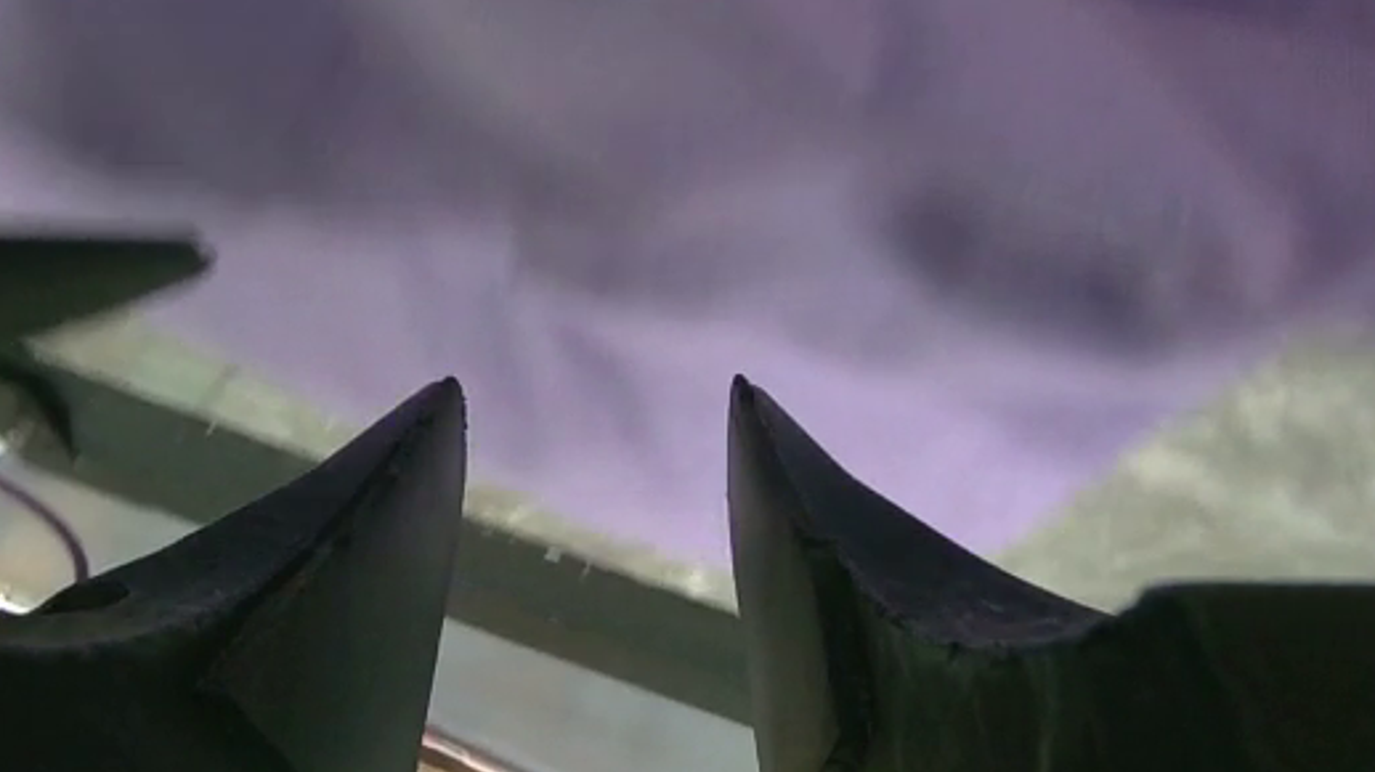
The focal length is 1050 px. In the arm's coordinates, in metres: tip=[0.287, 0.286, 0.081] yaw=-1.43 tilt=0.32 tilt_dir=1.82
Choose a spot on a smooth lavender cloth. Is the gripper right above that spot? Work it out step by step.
Smooth lavender cloth: pixel (922, 38)
Spot straight below the gripper: (674, 205)
Offset right in the picture ≈ 0.031 m
Offset up in the picture ≈ 0.035 m
Picture right, in the arm's axes = (cos(yaw), sin(yaw)) = (cos(-1.43), sin(-1.43)) = (0.140, -0.990)
Picture up, in the arm's axes = (-sin(yaw), cos(yaw)) = (0.990, 0.140)
Move = offset right × picture right + offset up × picture up = 0.031 × (0.140, -0.990) + 0.035 × (0.990, 0.140) = (0.039, -0.026) m
Target = tip + move = (0.287, 0.286) + (0.039, -0.026) = (0.326, 0.260) m
Distance to move = √(0.039² + (-0.026)²) = 0.047 m
Lined up (within 0.02 m)? 0.047 ≥ 0.02, so no
